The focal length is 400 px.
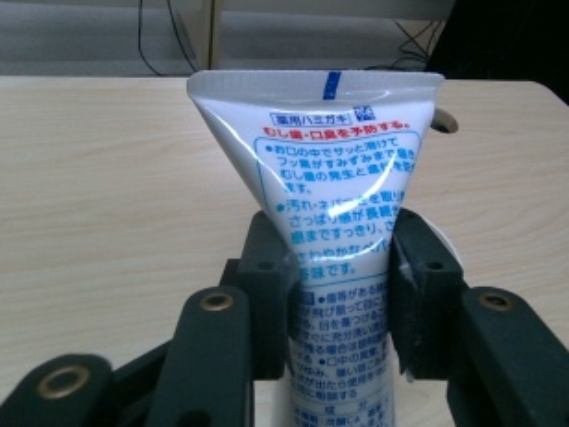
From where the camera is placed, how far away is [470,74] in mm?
1397

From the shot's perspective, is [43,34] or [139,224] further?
[43,34]

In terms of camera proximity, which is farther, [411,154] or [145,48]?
[145,48]

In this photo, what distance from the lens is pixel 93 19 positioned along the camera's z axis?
144.9 centimetres

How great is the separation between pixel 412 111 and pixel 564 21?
1362mm

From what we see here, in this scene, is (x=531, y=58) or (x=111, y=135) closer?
(x=111, y=135)

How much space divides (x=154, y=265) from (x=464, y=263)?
0.253 meters

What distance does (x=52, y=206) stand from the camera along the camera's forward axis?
301 millimetres

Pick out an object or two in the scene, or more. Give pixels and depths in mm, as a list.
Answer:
- tube [338,204]: 87 mm

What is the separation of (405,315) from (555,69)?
1.380 meters

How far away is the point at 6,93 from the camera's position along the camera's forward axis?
365 mm

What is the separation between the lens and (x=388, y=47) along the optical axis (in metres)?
1.860

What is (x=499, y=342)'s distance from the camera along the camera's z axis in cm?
6.1

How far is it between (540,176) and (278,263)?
18.50 inches

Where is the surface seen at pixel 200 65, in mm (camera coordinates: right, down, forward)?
(-322, -568, 1547)

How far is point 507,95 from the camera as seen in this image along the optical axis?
1.813 ft

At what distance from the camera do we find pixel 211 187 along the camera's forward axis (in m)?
0.341

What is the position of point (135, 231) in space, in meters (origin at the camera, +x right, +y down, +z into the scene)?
(-0.110, 0.014, 0.300)
